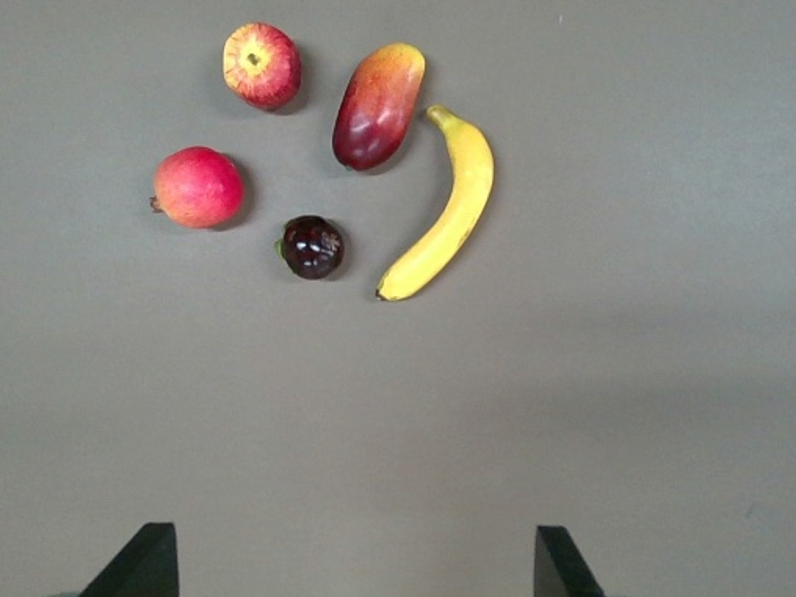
On the screen, which way vertically is the banana seen at (464, 206) from the apple seen at (262, 66)? Up or down?
1. down
2. up
1
The banana seen at (464, 206): which way does the apple seen at (262, 66) have to move to get there, right or left?
1. right
2. left
1
Is the apple seen at (262, 66) too wide for gripper fingers that max out at 0.048 m?
1. Yes
2. No
1
